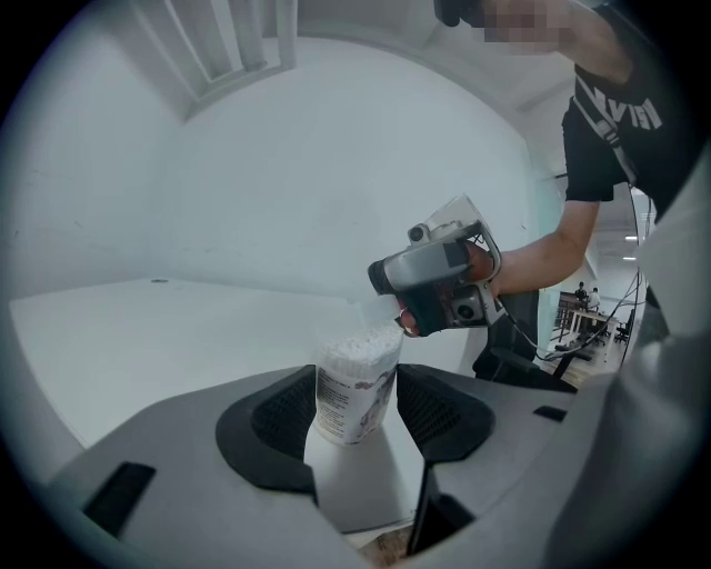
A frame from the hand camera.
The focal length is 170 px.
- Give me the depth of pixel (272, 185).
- 56.7 centimeters
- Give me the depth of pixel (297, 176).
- 58.4 centimeters
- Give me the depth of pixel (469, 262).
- 14.7 centimeters
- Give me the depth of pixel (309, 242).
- 62.3 centimeters
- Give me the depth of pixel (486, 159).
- 79.5 centimeters
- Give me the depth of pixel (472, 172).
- 77.2 centimeters
